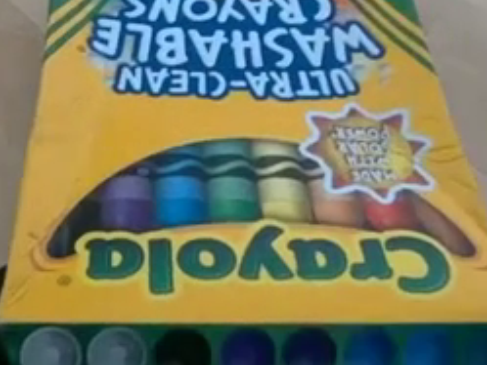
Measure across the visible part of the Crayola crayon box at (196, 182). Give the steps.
Actual size ≈ 6.0 cm
Opposite edges: (25, 174), (478, 196)
Size in pixels = √((478 - 25)² + (196 - 174)²) = 454 px
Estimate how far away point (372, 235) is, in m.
0.08
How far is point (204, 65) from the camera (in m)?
0.10
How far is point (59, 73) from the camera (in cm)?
9.7
